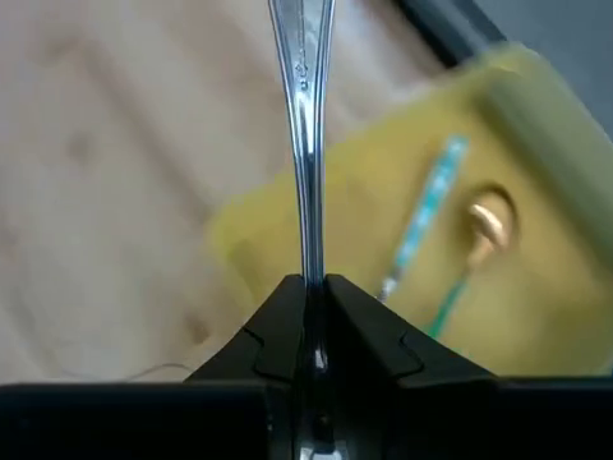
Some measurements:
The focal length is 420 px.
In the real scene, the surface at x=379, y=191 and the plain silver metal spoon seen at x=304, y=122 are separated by 8.4 in, point to point.
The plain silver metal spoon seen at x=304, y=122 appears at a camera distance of 4.0 in.
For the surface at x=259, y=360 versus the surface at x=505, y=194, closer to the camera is the surface at x=259, y=360.
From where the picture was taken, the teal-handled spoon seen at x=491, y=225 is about 11.9 in away.
